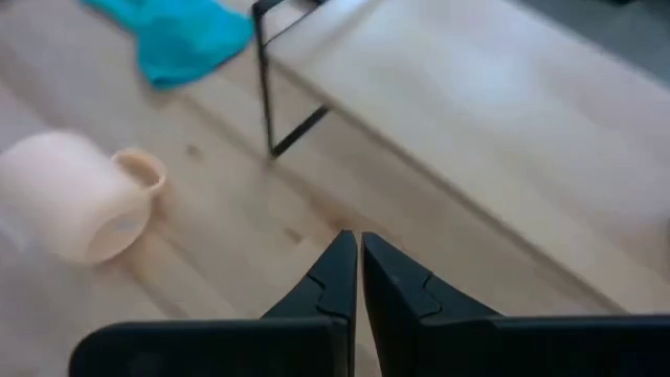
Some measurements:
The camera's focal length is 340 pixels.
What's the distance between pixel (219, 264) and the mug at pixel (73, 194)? approx. 129 mm
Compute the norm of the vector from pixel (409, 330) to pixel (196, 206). approx. 316 mm
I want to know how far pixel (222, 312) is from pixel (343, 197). approx. 160 mm
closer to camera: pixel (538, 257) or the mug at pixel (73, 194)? pixel (538, 257)
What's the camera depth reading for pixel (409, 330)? approx. 66 mm
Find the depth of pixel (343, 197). approx. 363 mm
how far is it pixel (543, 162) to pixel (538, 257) approx. 64 mm
